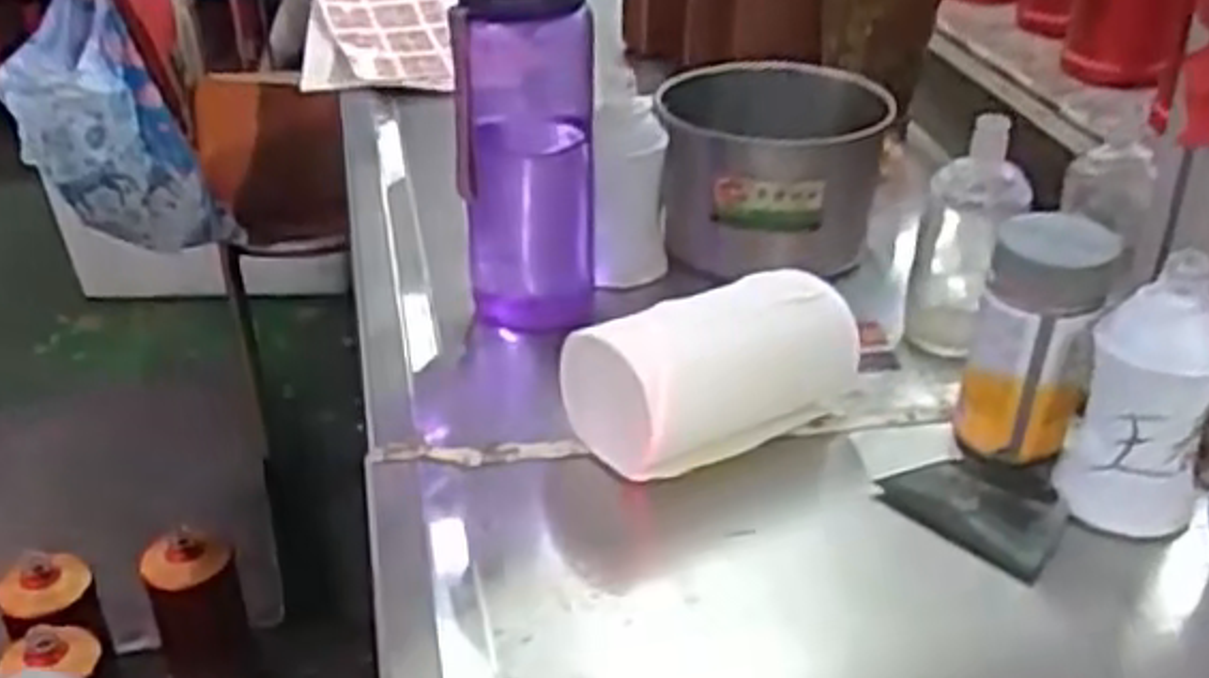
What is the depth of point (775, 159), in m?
0.744
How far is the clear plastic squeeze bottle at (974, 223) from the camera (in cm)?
68.3
